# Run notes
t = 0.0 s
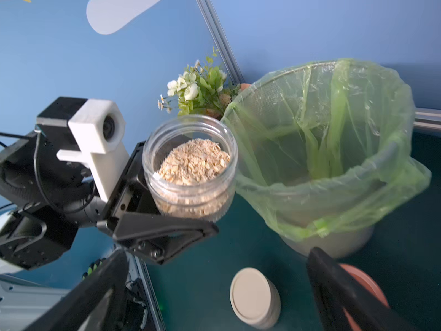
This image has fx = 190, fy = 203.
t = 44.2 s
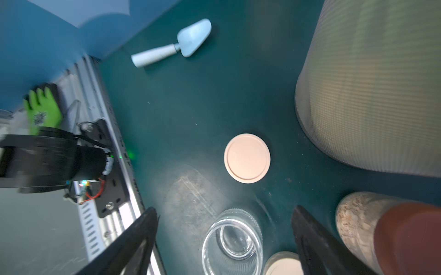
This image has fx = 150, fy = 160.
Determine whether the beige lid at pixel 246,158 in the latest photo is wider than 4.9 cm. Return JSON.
{"estimate": true}
